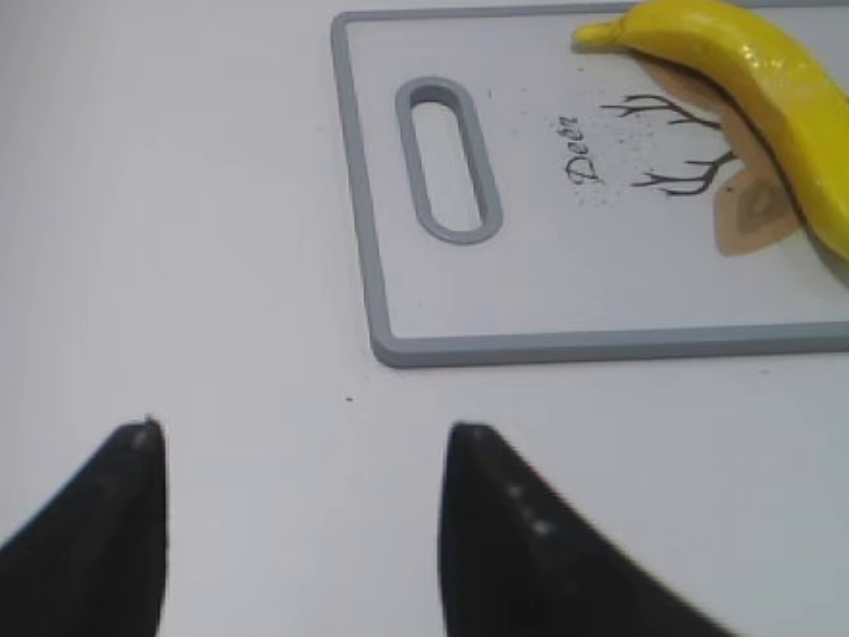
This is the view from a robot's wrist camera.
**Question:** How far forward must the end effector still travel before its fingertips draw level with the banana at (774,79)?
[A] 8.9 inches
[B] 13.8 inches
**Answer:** [B] 13.8 inches

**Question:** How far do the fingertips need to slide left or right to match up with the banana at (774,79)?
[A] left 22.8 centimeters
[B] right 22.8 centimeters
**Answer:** [B] right 22.8 centimeters

